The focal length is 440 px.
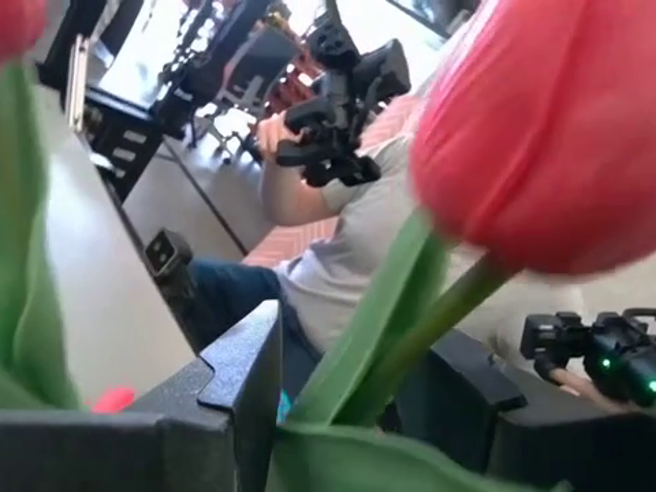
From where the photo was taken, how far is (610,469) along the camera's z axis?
0.138 feet

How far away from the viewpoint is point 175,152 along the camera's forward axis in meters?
3.32

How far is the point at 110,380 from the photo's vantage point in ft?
1.16

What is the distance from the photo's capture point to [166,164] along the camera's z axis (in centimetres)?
303.9

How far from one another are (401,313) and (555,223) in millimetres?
29

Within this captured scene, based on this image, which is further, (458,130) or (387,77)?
(387,77)

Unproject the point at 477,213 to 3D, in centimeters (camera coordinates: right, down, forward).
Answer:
(2.1, -0.5, 6.5)

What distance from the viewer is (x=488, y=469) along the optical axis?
63 millimetres

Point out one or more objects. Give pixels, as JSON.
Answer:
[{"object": "person", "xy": [369, 260]}, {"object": "leaf", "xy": [397, 466]}]

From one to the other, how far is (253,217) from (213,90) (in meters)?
2.52

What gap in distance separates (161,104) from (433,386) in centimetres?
93.7

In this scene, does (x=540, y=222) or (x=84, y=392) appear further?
(x=84, y=392)

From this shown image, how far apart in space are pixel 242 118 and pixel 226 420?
4.07 m

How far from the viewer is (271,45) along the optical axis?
3.35m

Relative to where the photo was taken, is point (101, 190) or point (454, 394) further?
point (101, 190)

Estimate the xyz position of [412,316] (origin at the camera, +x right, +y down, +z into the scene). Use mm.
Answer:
(15, 12, 80)

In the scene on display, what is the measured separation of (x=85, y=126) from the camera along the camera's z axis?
2.536 feet

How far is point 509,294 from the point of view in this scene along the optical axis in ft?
2.38
